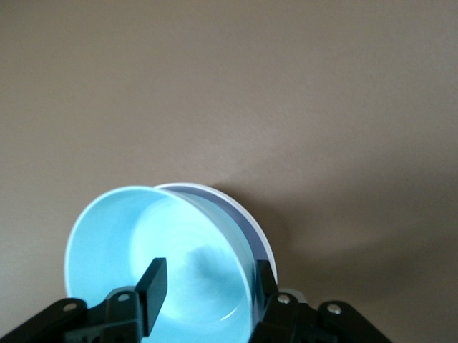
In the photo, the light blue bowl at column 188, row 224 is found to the left of the gripper.
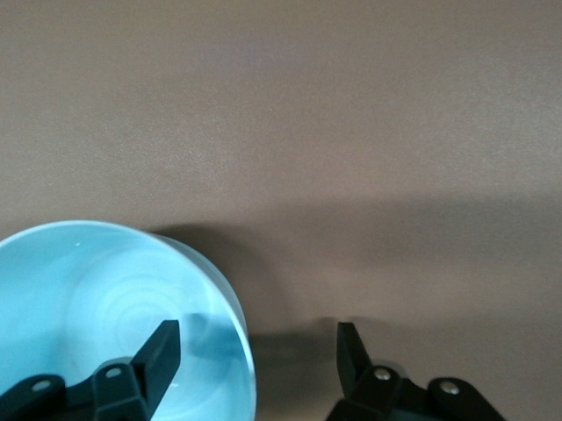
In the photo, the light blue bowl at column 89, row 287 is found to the left of the gripper.
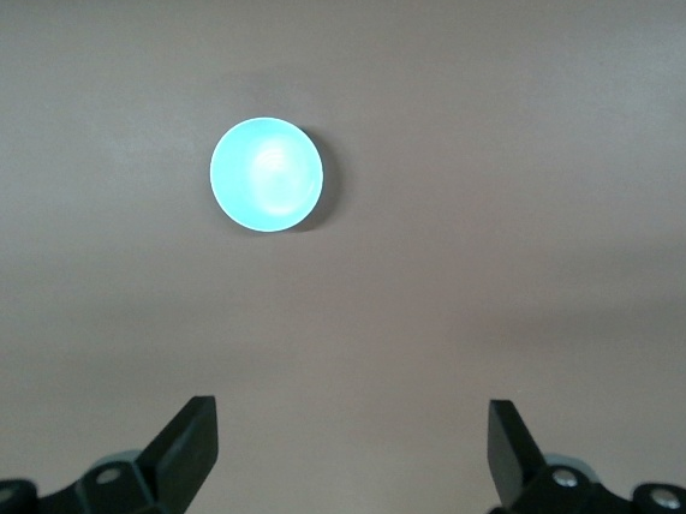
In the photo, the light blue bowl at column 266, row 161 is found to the left of the gripper.
